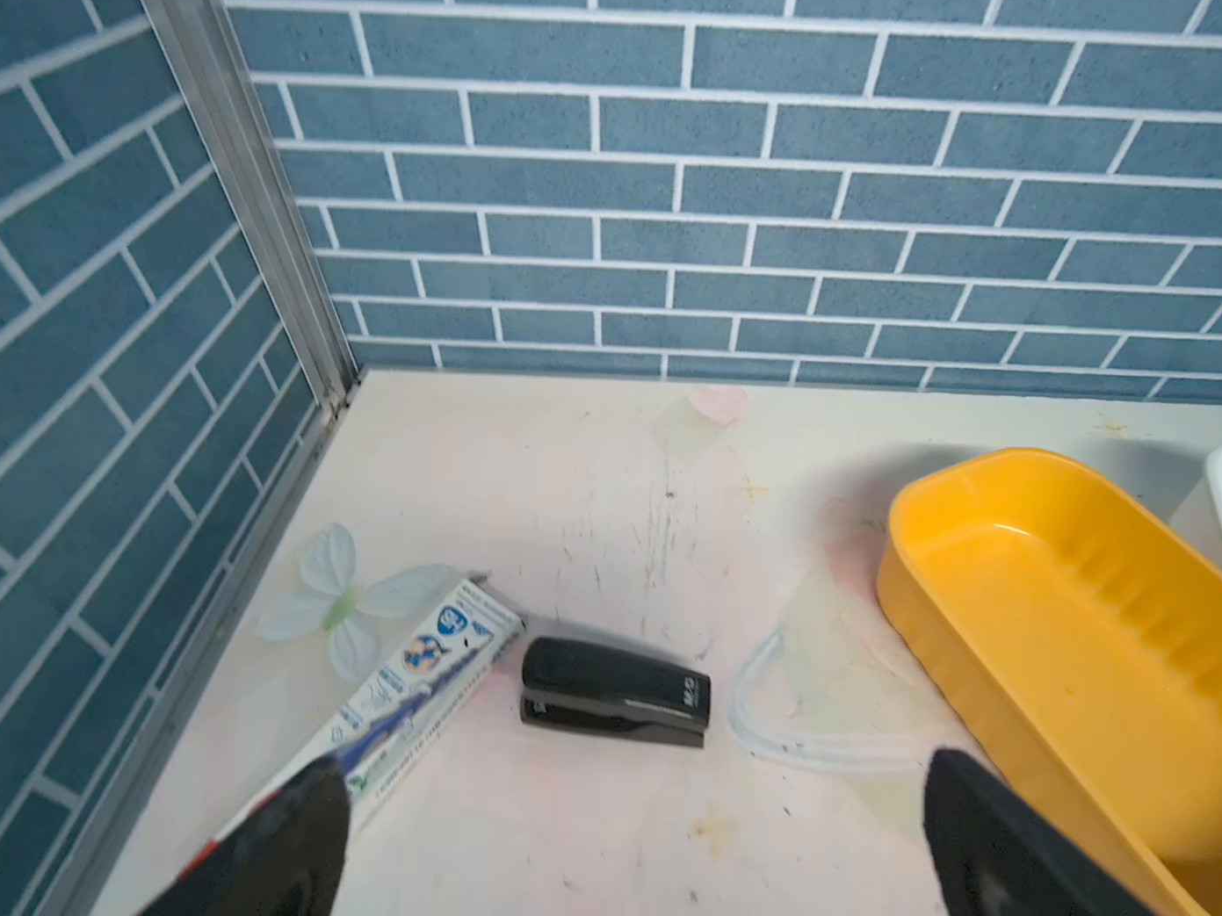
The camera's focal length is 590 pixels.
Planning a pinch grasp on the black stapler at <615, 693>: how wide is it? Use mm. 48 mm
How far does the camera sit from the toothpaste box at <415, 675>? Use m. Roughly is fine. 0.33 m
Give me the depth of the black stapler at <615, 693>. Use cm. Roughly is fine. 30 cm
